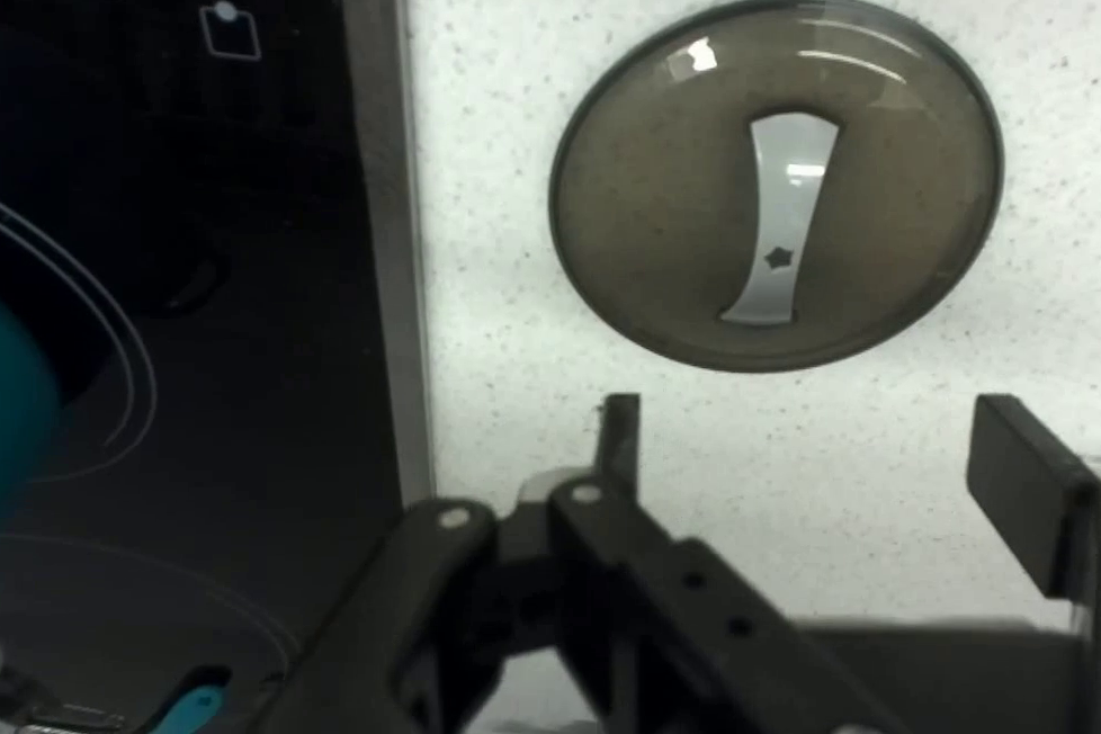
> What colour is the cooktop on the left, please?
Black.
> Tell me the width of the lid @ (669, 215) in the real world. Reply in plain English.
From the image, the width of the lid @ (669, 215) is estimated at 10.6 cm.
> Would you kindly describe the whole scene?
A pale speckled countertop sits beside a glossy black cooktop with thin light markings. A round, see-through lid with a handle across its middle rests on the counter. The dark jaws of a gripper reach in from the lower part of the view, and parts of teal objects show at the left.
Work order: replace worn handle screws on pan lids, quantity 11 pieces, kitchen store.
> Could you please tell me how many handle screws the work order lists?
The work order lists 11 pieces.
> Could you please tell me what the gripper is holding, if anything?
Nothing; its jaws are open.
